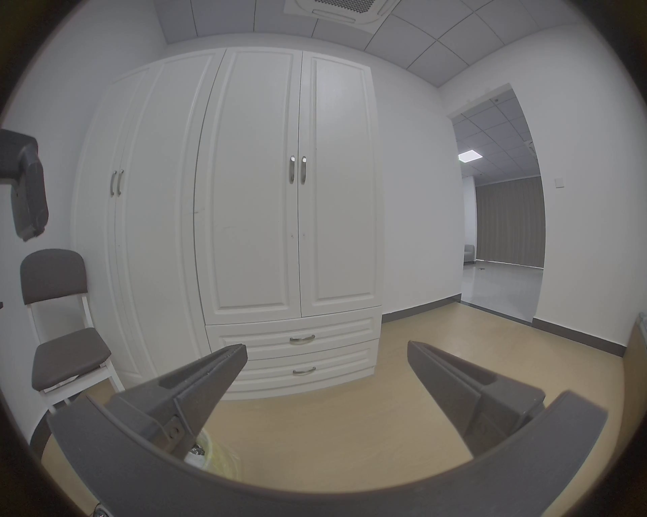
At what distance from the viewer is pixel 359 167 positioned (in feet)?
2.334

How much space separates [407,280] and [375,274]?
0.928m

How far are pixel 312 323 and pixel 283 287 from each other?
204mm

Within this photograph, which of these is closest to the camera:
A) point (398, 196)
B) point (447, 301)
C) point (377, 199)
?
point (377, 199)

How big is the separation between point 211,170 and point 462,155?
4749 mm

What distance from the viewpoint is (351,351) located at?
2.620 ft

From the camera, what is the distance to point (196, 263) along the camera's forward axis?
1.856 ft

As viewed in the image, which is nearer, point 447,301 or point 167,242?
point 167,242

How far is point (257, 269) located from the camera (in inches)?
25.11

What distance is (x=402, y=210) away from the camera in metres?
1.428

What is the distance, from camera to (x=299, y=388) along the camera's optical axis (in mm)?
752

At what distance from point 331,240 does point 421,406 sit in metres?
0.889

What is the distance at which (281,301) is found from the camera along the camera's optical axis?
2.221 feet

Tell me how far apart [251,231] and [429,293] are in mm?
1771

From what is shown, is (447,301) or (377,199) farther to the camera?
(447,301)

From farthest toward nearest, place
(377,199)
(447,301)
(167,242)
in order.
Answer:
1. (447,301)
2. (377,199)
3. (167,242)

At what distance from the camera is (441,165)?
5.064ft

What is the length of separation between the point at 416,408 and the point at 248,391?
80.0 centimetres

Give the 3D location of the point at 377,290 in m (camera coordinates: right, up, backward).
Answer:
(0.258, -0.150, -0.801)

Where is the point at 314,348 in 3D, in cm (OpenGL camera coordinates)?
(-3.9, -40.3, -73.6)

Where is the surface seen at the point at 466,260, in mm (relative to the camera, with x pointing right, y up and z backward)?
(4169, -53, -4245)

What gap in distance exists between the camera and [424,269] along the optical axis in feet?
5.182

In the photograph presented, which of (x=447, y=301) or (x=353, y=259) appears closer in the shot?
(x=353, y=259)
